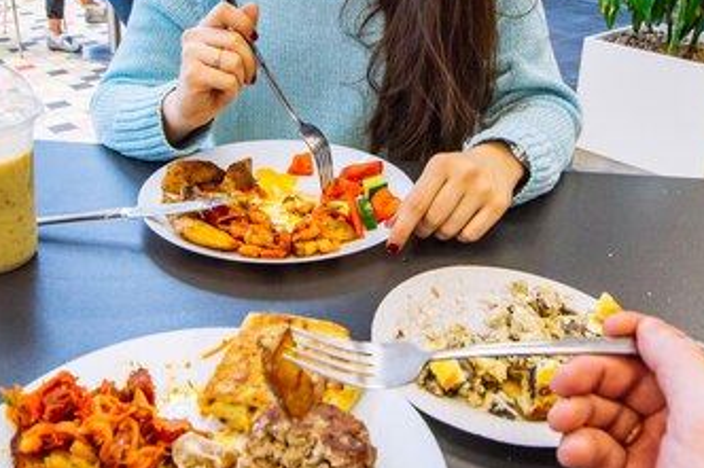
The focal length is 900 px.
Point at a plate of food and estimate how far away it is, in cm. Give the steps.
Position in the image: (276, 202)
Opposite edges: (138, 202), (408, 193)
Size in pixels = sqrt((408 - 138)^2 + (202 - 193)^2) = 270 px
Actual size ≈ 21.4 cm
Distance from the camera = focal length * actual size / size in pixels = 900 * 21.4 / 270 = 71.3 cm
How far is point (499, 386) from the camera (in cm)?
51.6
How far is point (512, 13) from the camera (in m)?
0.925
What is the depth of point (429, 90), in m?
0.873
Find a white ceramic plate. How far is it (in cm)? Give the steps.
Position in the image: (278, 164)
Opposite edges: (138, 198), (412, 187)
Size in pixels = sqrt((412 - 138)^2 + (198 - 187)^2) = 274 px
Actual size ≈ 25.1 cm
Distance from the camera = focal length * actual size / size in pixels = 900 * 25.1 / 274 = 82.4 cm
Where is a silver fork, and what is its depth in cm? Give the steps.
Position in the image: (412, 356)
Opposite edges: (285, 356), (632, 348)
Size in pixels = sqrt((632 - 285)^2 + (356 - 348)^2) = 347 px
Actual size ≈ 18.7 cm
Distance from the camera = focal length * actual size / size in pixels = 900 * 18.7 / 347 = 48.5 cm
